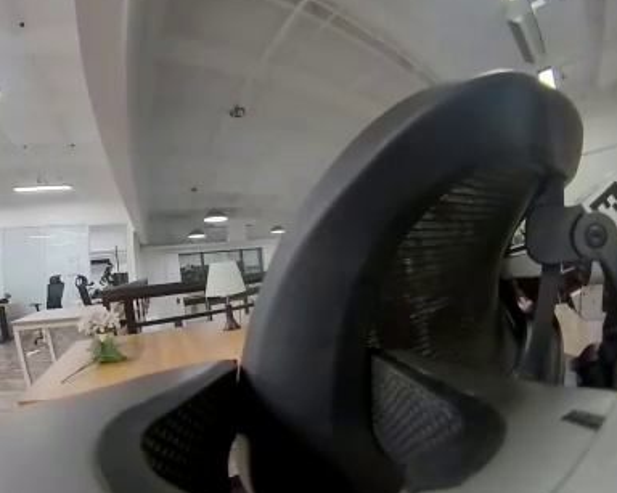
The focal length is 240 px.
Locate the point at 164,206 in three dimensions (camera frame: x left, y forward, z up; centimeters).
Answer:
(309.9, 468.0, 87.1)

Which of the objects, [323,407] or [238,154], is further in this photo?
[238,154]

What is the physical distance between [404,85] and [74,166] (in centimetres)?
556.5

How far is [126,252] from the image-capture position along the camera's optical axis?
368.9cm

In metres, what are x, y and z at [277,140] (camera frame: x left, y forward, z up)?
(0.505, 3.813, 1.774)

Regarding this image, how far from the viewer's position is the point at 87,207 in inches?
130.01

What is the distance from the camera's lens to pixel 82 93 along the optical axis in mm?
1875

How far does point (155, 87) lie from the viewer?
2.153 meters

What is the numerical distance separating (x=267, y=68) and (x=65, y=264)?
4.356m

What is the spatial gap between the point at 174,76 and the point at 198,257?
3.954 metres

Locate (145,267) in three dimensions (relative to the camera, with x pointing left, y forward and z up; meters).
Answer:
(3.475, 4.526, -0.464)

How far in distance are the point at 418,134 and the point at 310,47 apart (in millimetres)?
2918

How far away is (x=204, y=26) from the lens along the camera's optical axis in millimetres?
1625

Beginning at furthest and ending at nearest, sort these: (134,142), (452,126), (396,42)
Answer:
(396,42) → (134,142) → (452,126)

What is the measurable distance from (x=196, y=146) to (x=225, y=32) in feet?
6.796

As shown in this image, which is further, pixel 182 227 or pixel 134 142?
pixel 182 227

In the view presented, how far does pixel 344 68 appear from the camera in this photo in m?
2.509

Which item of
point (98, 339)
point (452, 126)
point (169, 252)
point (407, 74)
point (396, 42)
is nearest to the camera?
point (452, 126)

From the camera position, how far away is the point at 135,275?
12.012ft

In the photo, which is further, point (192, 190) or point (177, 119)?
point (192, 190)

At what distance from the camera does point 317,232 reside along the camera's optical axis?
0.259 ft

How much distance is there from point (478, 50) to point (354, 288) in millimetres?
3589

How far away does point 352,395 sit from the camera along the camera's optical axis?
82mm
